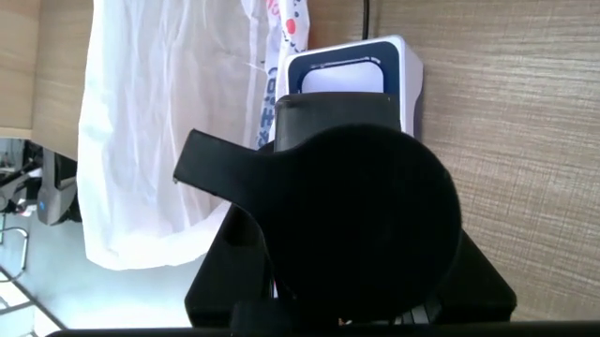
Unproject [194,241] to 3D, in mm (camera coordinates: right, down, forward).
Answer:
(-91, 65, 267)

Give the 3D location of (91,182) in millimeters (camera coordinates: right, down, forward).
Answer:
(-180, 13, 265)

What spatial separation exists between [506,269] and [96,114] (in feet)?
1.152

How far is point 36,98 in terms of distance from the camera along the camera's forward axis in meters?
0.630

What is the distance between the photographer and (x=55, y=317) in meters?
2.047

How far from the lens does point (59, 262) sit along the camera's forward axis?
6.680 feet

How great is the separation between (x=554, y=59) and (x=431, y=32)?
0.285ft

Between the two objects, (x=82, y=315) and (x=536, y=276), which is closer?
(x=536, y=276)

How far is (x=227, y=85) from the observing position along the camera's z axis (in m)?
0.350

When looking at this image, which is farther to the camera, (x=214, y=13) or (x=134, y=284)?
(x=134, y=284)

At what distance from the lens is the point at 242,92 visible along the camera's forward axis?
0.343m

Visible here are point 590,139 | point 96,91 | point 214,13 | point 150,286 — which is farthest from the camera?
point 150,286

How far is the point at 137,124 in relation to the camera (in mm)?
307

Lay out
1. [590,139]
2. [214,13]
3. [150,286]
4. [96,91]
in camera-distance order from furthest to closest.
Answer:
[150,286] > [214,13] > [96,91] > [590,139]

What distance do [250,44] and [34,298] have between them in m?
2.918

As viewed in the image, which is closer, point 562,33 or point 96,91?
point 562,33

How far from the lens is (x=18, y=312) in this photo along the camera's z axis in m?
2.237

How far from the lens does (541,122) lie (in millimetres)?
214

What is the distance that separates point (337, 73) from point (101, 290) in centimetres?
209.2

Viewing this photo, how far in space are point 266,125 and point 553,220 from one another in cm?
25.2

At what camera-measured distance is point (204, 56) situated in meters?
0.356

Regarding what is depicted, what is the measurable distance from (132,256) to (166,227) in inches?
2.54

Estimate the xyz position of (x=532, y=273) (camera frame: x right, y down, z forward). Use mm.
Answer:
(165, 76, 215)
